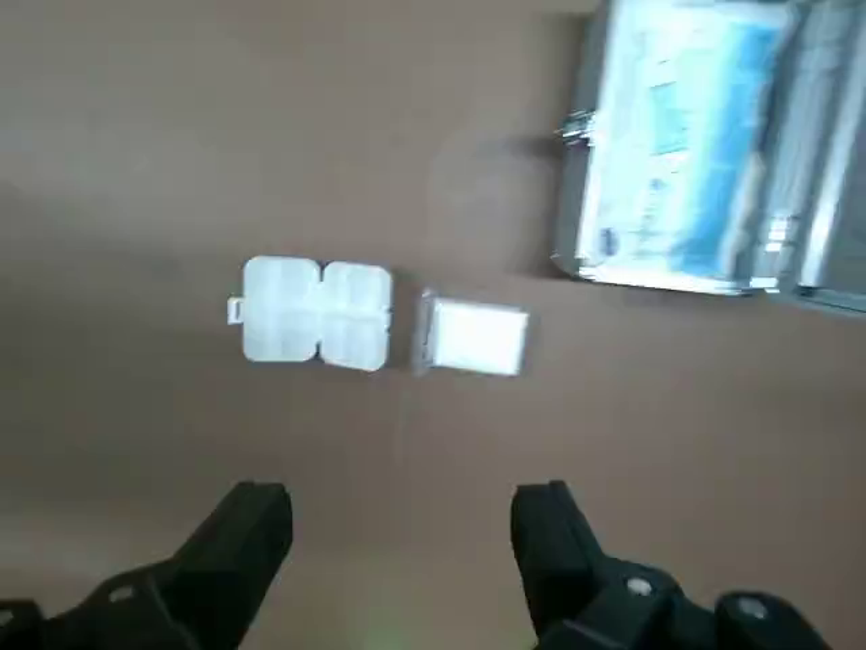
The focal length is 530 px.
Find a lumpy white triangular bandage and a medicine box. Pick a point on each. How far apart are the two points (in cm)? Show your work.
Lumpy white triangular bandage: pixel (318, 313), depth ≈ 56.0 cm
Medicine box: pixel (282, 312), depth ≈ 55.7 cm
Gap in the image plane ≈ 3.8 cm
Depth gap = 56.0 − 55.7 = 0.3 cm
Straight-line distance = √(gap in the image plane² + depth gap²) = √(3.8² + 0.3²) = 3.8 cm
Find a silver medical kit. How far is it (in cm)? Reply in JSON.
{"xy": [684, 149], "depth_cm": 44.7}
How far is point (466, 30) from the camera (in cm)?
51.5
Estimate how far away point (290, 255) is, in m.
0.561
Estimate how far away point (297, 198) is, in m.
0.549
